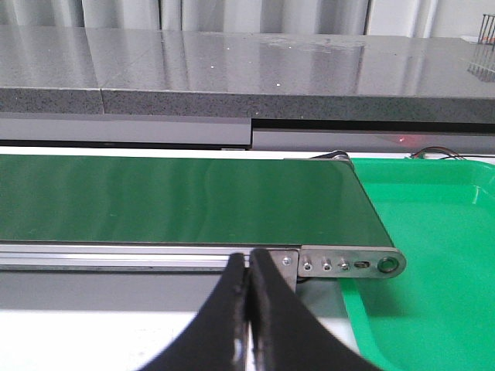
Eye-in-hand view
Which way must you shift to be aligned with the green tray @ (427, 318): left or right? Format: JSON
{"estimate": "right"}
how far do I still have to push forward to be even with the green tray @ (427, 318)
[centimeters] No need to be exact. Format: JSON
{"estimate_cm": 16}
